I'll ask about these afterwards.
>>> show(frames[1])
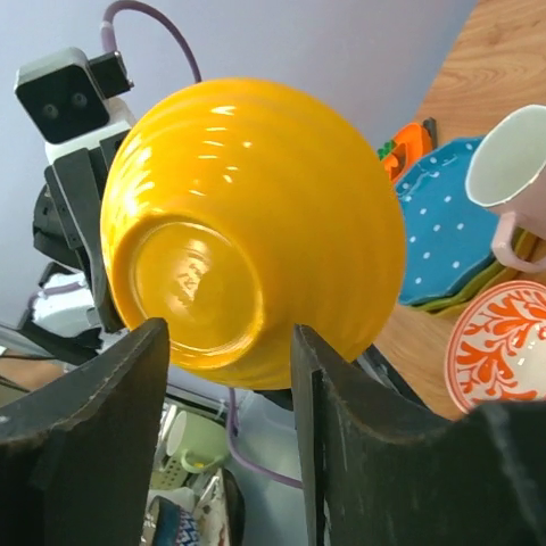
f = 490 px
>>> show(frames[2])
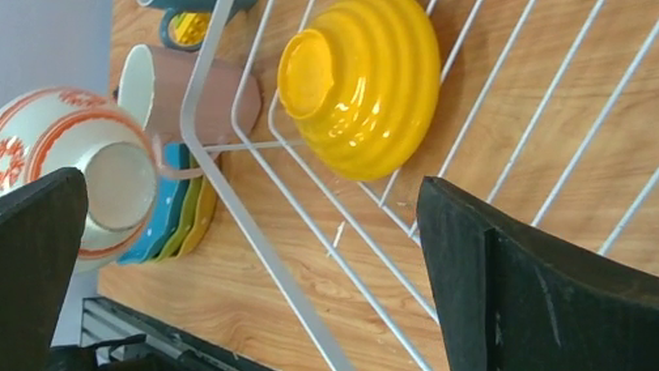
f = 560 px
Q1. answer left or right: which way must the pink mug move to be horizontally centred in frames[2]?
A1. Right.

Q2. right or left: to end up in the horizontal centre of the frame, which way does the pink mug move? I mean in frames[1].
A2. Left.

